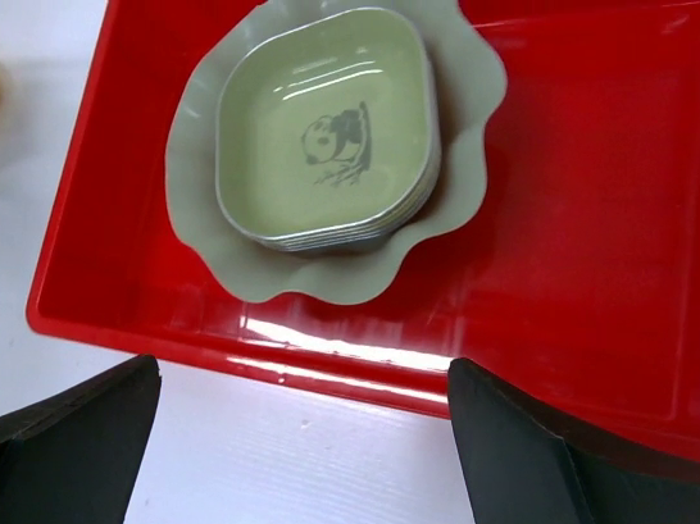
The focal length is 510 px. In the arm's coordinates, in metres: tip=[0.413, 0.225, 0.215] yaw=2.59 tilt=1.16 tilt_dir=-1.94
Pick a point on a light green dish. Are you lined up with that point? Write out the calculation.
Light green dish: at (330, 135)
Where the gripper would land if lowered straight down: (404, 396)
Offset right in the image ≈ -0.052 m
Offset up in the image ≈ 0.182 m
Image right, in the arm's axes = (cos(yaw), sin(yaw)) = (cos(2.59), sin(2.59)) = (-0.852, 0.524)
Image up, in the arm's axes = (-sin(yaw), cos(yaw)) = (-0.524, -0.852)
Move = offset right × image right + offset up × image up = -0.052 × (-0.852, 0.524) + 0.182 × (-0.524, -0.852) = (-0.051, -0.182) m
Goal = tip + move = (0.413, 0.225) + (-0.051, -0.182) = (0.362, 0.043) m
Distance to move = √((-0.051)² + (-0.182)²) = 0.189 m
Lined up (within 0.02 m)? 0.189 ≥ 0.02, so no
